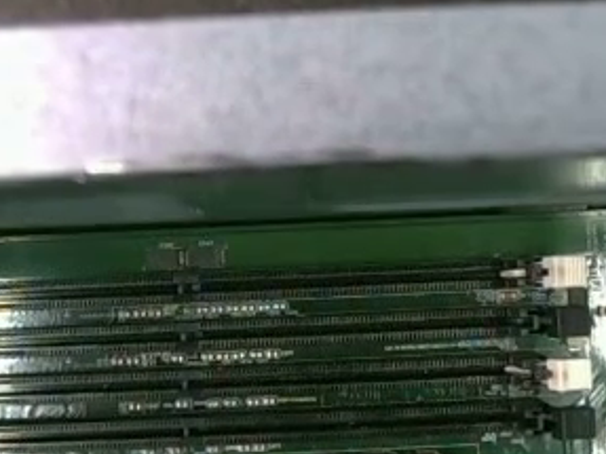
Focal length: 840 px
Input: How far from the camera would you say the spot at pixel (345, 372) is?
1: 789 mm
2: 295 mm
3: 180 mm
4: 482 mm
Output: 3
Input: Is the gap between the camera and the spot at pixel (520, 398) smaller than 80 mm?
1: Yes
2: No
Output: 2
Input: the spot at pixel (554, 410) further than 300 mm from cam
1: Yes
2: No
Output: 2
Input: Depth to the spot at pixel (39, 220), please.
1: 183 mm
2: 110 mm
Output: 1
